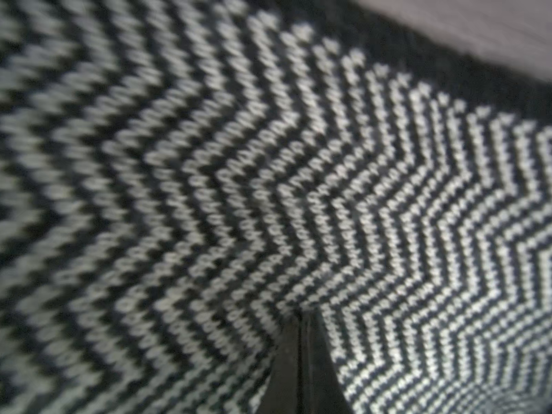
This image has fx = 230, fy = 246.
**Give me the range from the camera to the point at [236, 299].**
10cm.

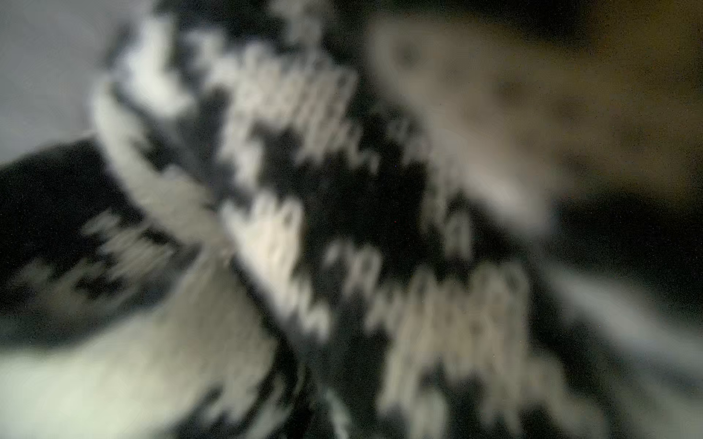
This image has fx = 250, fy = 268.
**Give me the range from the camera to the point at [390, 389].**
5cm.

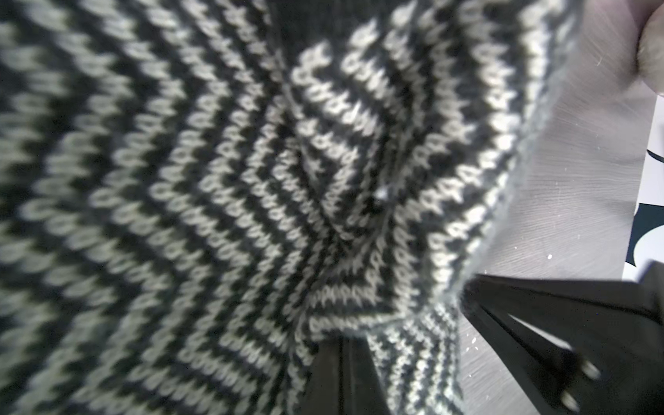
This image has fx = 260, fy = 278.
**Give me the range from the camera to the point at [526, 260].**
23cm.

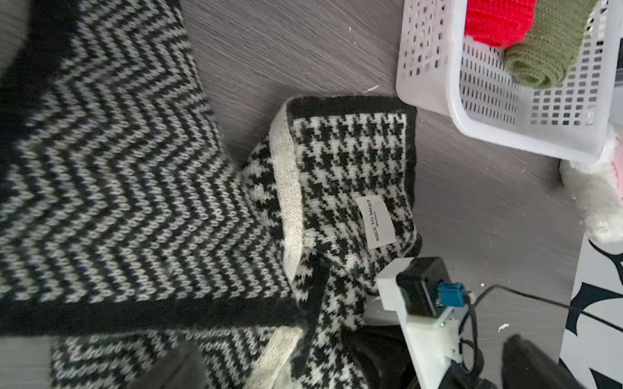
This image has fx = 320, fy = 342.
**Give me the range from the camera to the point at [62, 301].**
18cm.

